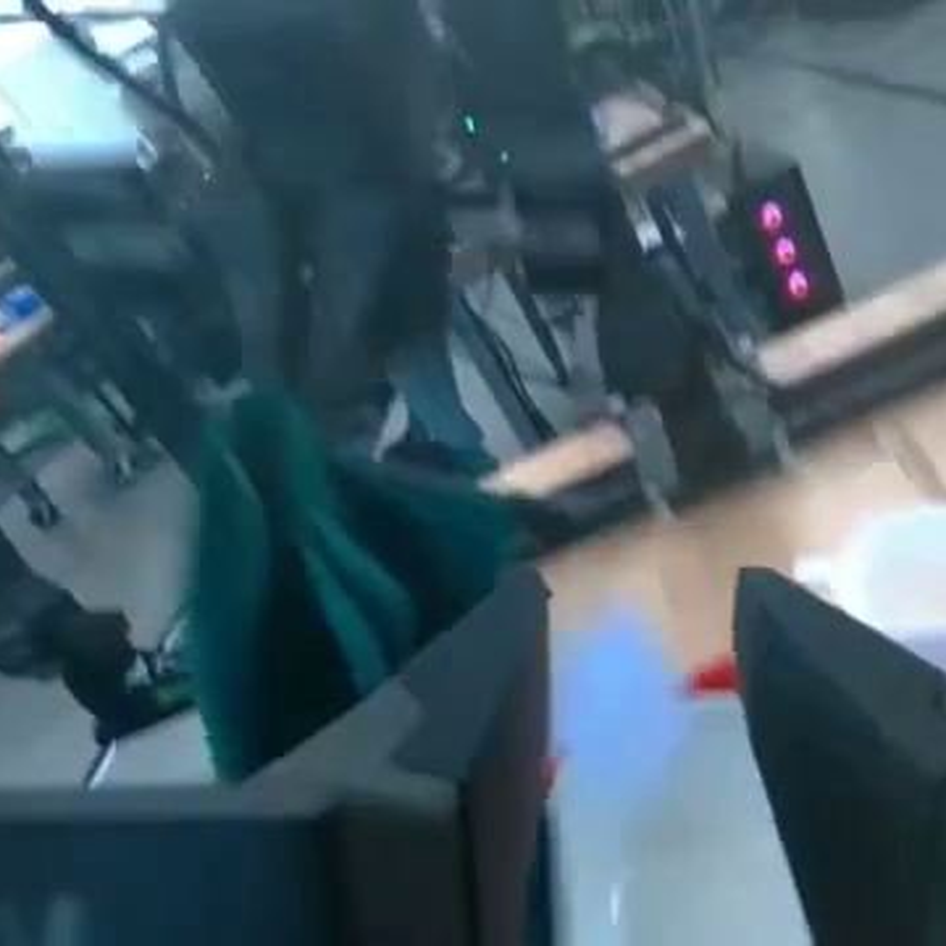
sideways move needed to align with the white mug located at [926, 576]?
Right 15.6 centimeters
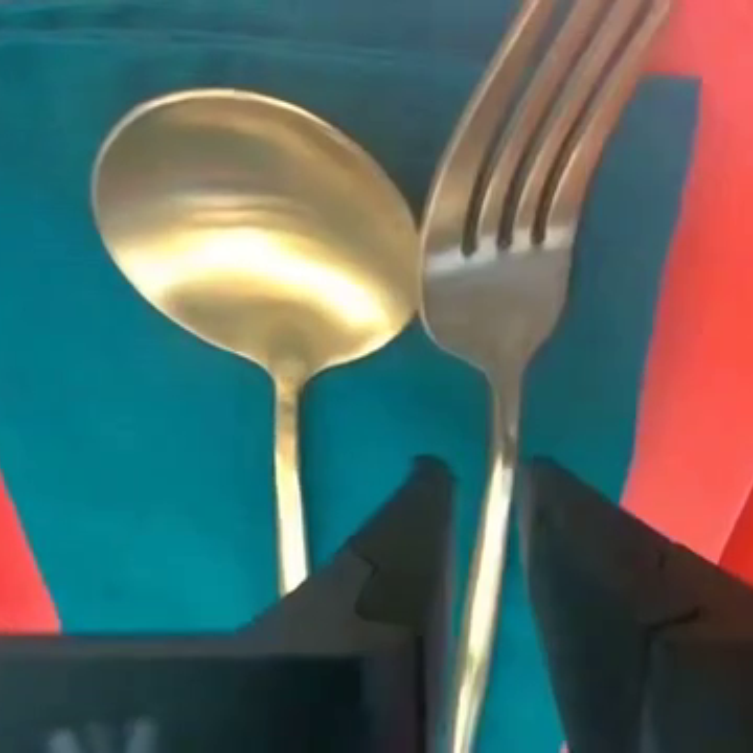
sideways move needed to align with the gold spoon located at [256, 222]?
Left 4.0 centimeters
